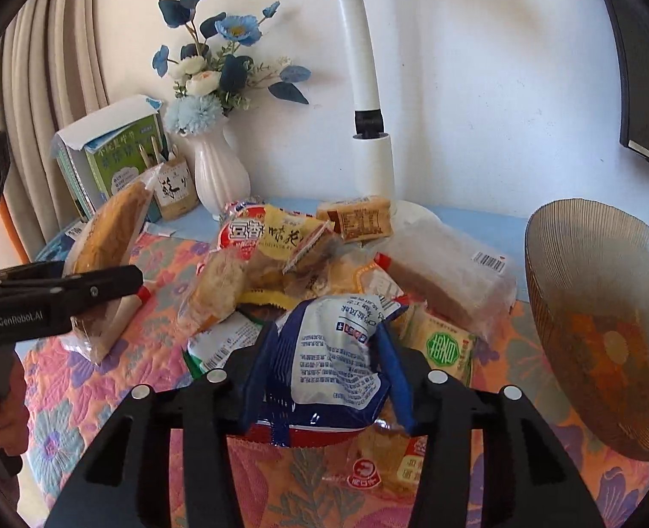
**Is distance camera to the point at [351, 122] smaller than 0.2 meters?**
No

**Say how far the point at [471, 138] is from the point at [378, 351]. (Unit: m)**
0.312 meters

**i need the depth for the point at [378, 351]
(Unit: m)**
0.108 meters

